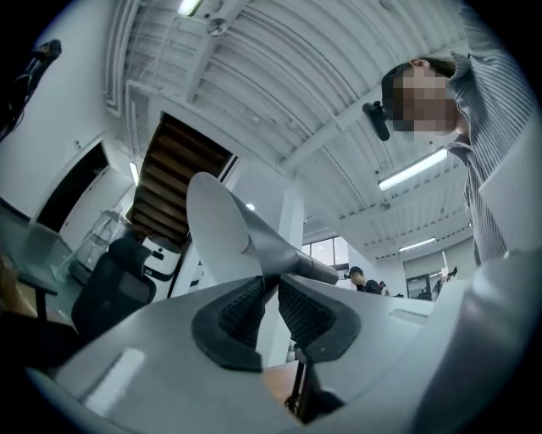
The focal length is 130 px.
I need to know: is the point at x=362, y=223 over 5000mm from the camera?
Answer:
No
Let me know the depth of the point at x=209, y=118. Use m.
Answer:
Around 1.277m.
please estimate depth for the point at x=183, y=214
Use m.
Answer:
Estimated at 2.158m.
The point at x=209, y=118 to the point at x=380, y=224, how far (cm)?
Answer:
Close to 397.4cm.
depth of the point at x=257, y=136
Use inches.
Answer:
Its depth is about 64.4in.
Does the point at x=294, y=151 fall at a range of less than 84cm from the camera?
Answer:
No
